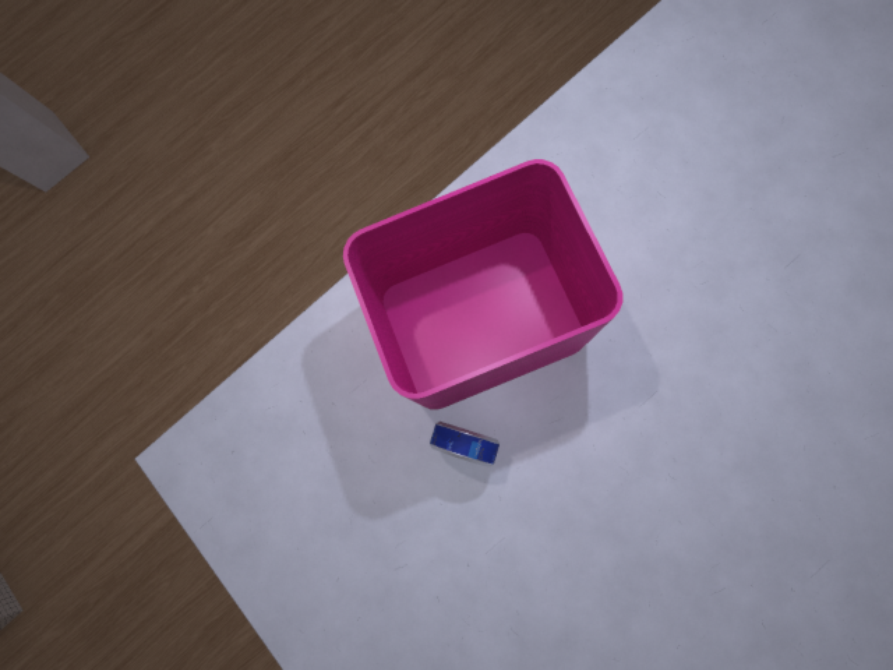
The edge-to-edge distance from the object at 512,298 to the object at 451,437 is 18 mm.
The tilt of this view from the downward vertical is 13 degrees.
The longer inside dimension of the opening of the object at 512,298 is 244 mm.
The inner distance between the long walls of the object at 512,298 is 186 mm.
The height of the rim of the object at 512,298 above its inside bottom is 187 mm.
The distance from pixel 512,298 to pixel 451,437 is 224 mm.
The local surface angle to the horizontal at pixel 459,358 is 0 degrees.
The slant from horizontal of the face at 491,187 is 89 degrees.
